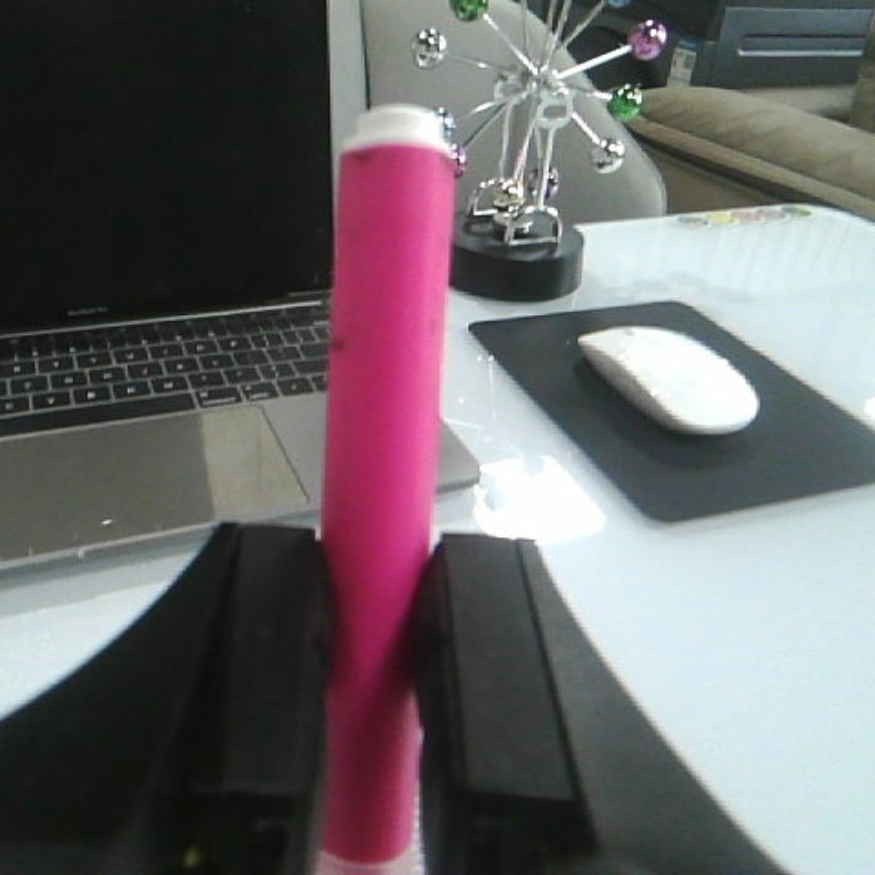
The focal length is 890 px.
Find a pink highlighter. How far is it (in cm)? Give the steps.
Pixel: (394, 226)
Edges: (325, 487), (432, 493)
Apparent span = sqrt((432 - 325)^2 + (493 - 487)^2) = 107 px
True span: about 1.3 cm
Depth = focal length * true span / apparent span = 890 * 1.3 / 107 = 10.8 cm
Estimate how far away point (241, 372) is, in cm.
47.8
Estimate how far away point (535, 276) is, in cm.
59.5
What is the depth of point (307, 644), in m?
0.093
